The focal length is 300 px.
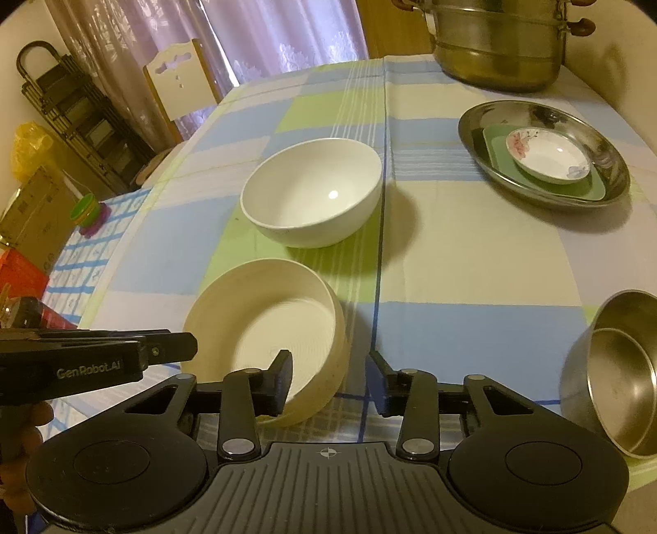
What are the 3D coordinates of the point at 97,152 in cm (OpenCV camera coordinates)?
(-159.4, -92.5, 154.7)

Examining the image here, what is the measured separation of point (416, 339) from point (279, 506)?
18.7cm

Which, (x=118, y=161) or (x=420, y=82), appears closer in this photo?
(x=420, y=82)

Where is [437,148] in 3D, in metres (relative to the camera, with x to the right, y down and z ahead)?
(0.133, -0.165, 0.329)

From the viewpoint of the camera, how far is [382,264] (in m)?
0.258

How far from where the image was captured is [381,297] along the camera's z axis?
0.790ft

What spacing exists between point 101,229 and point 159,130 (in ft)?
3.759

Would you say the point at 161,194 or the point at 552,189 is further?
the point at 161,194

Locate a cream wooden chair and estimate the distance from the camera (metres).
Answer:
[182,78], 1.138 metres

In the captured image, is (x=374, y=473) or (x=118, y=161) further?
(x=118, y=161)

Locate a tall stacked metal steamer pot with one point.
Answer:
(498, 44)

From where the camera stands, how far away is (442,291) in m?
0.228

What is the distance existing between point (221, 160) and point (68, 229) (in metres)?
1.362

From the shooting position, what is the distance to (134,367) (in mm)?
125

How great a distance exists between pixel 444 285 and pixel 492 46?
41.6cm

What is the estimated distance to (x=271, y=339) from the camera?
0.240 meters

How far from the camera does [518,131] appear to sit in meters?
0.280

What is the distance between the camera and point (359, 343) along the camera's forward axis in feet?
0.737

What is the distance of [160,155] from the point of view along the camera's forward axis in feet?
6.028
